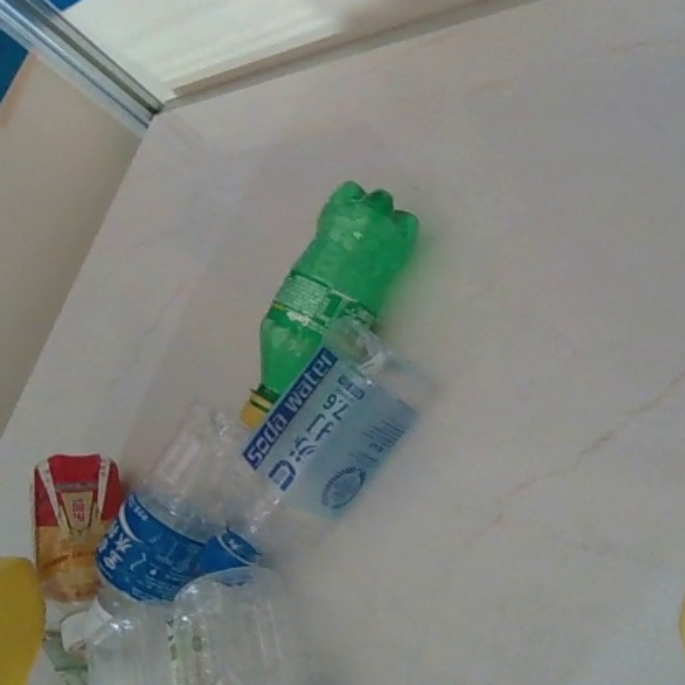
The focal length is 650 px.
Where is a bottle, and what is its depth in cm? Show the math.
Position in the image: (362, 246)
Edges: (276, 398), (387, 193)
Size in pixels = √((387 - 276)² + (398 - 193)²) = 233 px
Physical size ≈ 13.8 cm
Distance from the camera = focal length · physical size / size in pixels = 650 · 13.8 / 233 = 38.5 cm
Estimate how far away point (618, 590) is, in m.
0.270
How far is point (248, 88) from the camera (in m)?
0.646
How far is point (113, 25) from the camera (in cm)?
69.1
